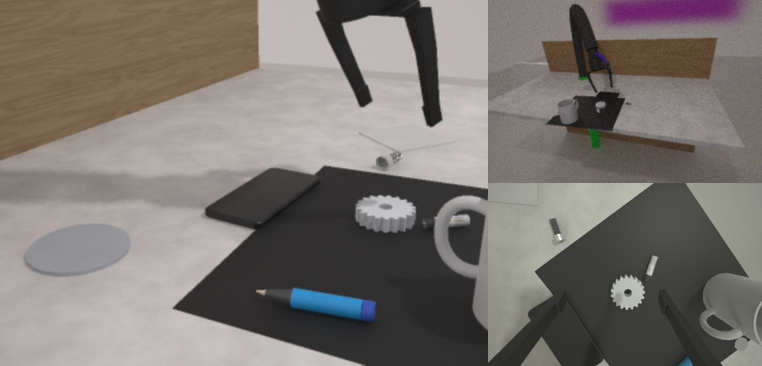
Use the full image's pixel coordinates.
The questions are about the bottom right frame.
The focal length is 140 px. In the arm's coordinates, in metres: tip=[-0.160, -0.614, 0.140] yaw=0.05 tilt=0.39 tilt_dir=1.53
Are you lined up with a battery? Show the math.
Battery: pixel (650, 268)
Going straight down, the gripper lands at: (614, 275)
Offset right in the image ≈ 0.062 m
Offset up in the image ≈ 0.015 m
Image right, in the arm's axes = (cos(yaw), sin(yaw)) = (cos(0.05), sin(0.05)) = (0.999, 0.050)
Image up, in the arm's axes = (-sin(yaw), cos(yaw)) = (-0.050, 0.999)
Move = offset right × image right + offset up × image up = 0.062 × (0.999, 0.050) + 0.015 × (-0.050, 0.999) = (0.061, 0.018) m
Target = tip + move = (-0.160, -0.614) + (0.061, 0.018) = (-0.099, -0.596) m
Distance to move = √(0.061² + 0.018²) = 0.064 m
Lined up (within 0.02 m)? 0.064 ≥ 0.02, so no
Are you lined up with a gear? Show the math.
Gear: pixel (627, 298)
Going straight down, the gripper lands at: (614, 275)
Offset right in the image ≈ 0.022 m
Offset up in the image ≈ -0.035 m
Image right, in the arm's axes = (cos(yaw), sin(yaw)) = (cos(0.05), sin(0.05)) = (0.999, 0.050)
Image up, in the arm's axes = (-sin(yaw), cos(yaw)) = (-0.050, 0.999)
Move = offset right × image right + offset up × image up = 0.022 × (0.999, 0.050) + (-0.035) × (-0.050, 0.999) = (0.024, -0.034) m
Target = tip + move = (-0.160, -0.614) + (0.024, -0.034) = (-0.136, -0.648) m
Distance to move = √(0.024² + (-0.034)²) = 0.042 m
Lined up (within 0.02 m)? 0.042 ≥ 0.02, so no
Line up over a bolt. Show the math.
Bolt: pixel (556, 231)
Going straight down, the gripper lands at: (614, 275)
Offset right in the image ≈ -0.094 m
Offset up in the image ≈ 0.075 m
Image right, in the arm's axes = (cos(yaw), sin(yaw)) = (cos(0.05), sin(0.05)) = (0.999, 0.050)
Image up, in the arm's axes = (-sin(yaw), cos(yaw)) = (-0.050, 0.999)
Move = offset right × image right + offset up × image up = -0.094 × (0.999, 0.050) + 0.075 × (-0.050, 0.999) = (-0.098, 0.070) m
Target = tip + move = (-0.160, -0.614) + (-0.098, 0.070) = (-0.258, -0.544) m
Distance to move = √((-0.098)² + 0.070²) = 0.120 m
Lined up before the move (within 0.02 m)? 0.120 ≥ 0.02, so no
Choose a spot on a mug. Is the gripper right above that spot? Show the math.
Mug: pixel (743, 308)
Going straight down, the gripper lands at: (614, 275)
Offset right in the image ≈ 0.163 m
Offset up in the image ≈ -0.026 m
Image right, in the arm's axes = (cos(yaw), sin(yaw)) = (cos(0.05), sin(0.05)) = (0.999, 0.050)
Image up, in the arm's axes = (-sin(yaw), cos(yaw)) = (-0.050, 0.999)
Move = offset right × image right + offset up × image up = 0.163 × (0.999, 0.050) + (-0.026) × (-0.050, 0.999) = (0.164, -0.018) m
Target = tip + move = (-0.160, -0.614) + (0.164, -0.018) = (0.004, -0.632) m
Distance to move = √(0.164² + (-0.018)²) = 0.165 m
Lined up (within 0.02 m)? 0.165 ≥ 0.02, so no
